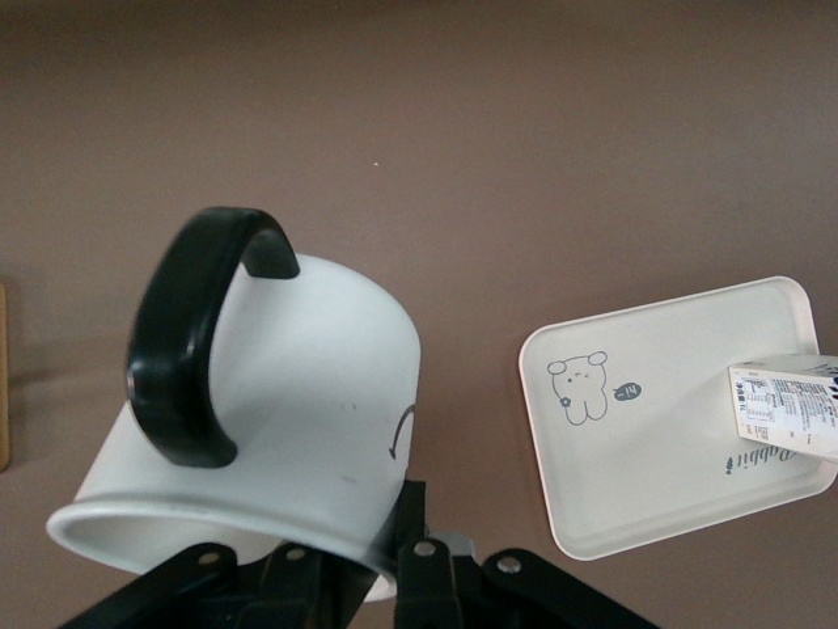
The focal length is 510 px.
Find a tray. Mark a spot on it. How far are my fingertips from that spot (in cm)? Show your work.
Where the fingertips would meet: pixel (391, 512), depth ≈ 16.4 cm
Tray: pixel (644, 459), depth ≈ 47.9 cm
Ahead = object depth - fingertip depth = 47.9 - 16.4 = 31.5 cm
Right of the fingertips ≈ 22.1 cm
Down from the fingertips ≈ 7.0 cm
Total distance = √(ahead² + right² + down²) = √(31.5² + 22.1² + 7.0²) = 39.1 cm
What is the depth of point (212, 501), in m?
0.109
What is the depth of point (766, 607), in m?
0.495
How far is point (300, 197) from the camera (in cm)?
44.2
